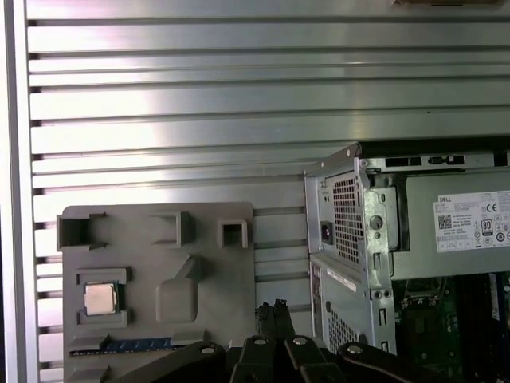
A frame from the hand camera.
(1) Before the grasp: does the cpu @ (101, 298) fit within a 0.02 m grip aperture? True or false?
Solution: false
